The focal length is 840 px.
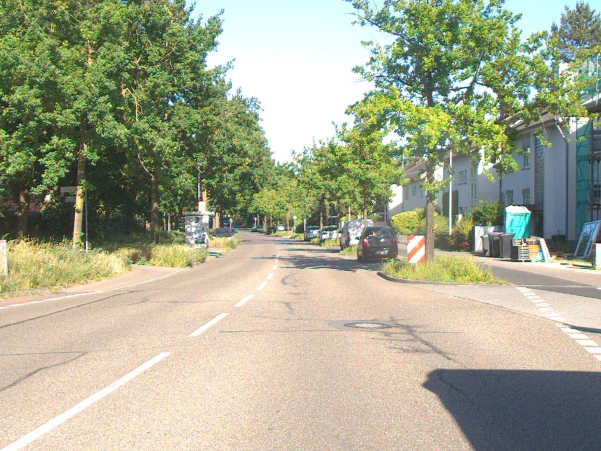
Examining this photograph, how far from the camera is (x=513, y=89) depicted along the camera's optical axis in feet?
81.0

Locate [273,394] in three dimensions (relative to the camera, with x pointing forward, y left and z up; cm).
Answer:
(773, 25, -148)

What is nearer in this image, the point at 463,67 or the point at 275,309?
the point at 275,309

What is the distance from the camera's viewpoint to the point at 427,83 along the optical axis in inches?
1051

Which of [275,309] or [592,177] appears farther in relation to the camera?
[592,177]

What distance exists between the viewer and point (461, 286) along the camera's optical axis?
21.4m

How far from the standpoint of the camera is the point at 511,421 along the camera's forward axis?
676cm

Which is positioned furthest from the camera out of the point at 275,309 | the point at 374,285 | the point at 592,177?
the point at 592,177

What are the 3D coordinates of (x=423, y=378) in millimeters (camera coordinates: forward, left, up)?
(8753, -1283, -1512)

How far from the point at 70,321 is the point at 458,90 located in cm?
1508

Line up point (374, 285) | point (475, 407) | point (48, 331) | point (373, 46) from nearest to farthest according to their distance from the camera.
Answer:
point (475, 407), point (48, 331), point (374, 285), point (373, 46)

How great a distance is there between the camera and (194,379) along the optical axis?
8615 millimetres

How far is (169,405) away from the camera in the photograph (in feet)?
23.8

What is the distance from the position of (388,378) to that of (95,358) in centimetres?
362

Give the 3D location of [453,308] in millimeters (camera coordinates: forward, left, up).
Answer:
(16223, -2949, -1516)

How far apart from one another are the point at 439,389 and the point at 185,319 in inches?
262

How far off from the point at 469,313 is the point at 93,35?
1804cm

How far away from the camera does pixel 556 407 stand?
24.4 ft

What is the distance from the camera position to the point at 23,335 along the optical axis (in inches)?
489

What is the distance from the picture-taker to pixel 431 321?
45.1 feet

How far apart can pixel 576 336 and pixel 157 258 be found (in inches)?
937

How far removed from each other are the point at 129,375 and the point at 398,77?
18760 mm

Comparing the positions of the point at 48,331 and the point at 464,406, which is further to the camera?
the point at 48,331
